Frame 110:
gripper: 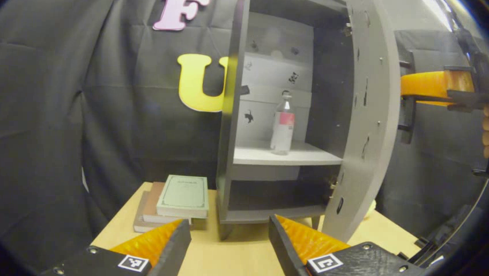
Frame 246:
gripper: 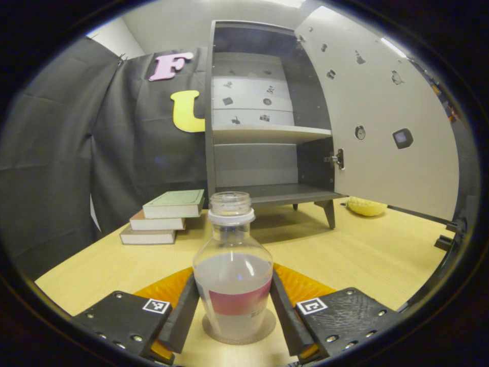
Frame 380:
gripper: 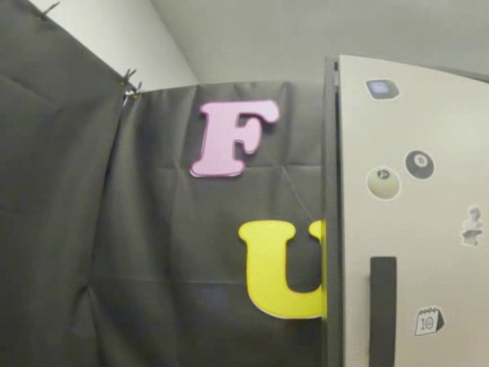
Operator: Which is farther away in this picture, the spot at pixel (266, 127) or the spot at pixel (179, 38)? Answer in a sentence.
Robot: That would be the spot at pixel (179, 38).
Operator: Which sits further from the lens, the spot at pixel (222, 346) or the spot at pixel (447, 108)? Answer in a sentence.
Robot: The spot at pixel (222, 346) is farther.
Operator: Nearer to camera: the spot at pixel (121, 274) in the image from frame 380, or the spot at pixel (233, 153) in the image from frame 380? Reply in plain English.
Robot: Looks like the spot at pixel (121, 274) in the image from frame 380.
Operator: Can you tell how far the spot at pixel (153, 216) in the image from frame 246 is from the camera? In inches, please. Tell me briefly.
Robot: Around 16.4 inches.
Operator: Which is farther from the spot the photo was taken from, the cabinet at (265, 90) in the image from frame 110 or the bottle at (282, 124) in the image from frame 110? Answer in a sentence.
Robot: The cabinet is the more distant one.
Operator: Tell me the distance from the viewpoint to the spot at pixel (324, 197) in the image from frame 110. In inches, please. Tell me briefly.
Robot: Roughly 23.8 inches.
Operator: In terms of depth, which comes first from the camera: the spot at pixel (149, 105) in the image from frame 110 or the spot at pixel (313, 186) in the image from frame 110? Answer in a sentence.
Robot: The spot at pixel (313, 186) in the image from frame 110 is nearer the lens.
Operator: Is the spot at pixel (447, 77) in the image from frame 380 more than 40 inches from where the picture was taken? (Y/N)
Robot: N.
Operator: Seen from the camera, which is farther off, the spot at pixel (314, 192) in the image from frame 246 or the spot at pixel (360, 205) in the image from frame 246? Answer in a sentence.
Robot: I think the spot at pixel (360, 205) in the image from frame 246.
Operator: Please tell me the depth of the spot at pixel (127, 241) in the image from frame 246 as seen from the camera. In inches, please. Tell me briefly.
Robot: Looks like 14.4 inches.
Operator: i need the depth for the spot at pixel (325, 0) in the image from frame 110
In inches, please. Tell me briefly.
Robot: About 17.2 inches from the camera.
